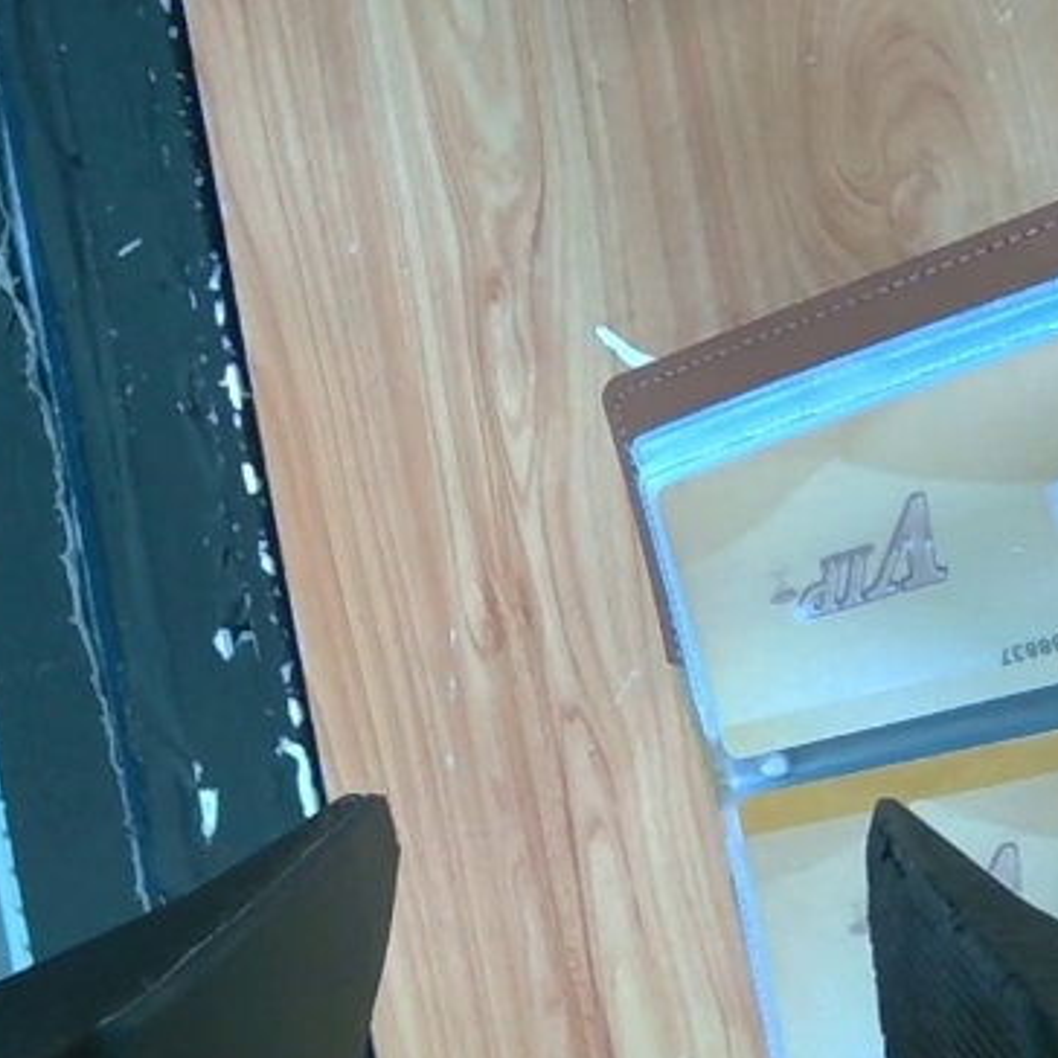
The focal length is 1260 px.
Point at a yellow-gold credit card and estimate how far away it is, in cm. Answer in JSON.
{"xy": [919, 568], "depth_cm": 21.5}
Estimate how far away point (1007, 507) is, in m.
0.207
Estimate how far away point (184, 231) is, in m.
0.309
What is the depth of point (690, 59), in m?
0.242
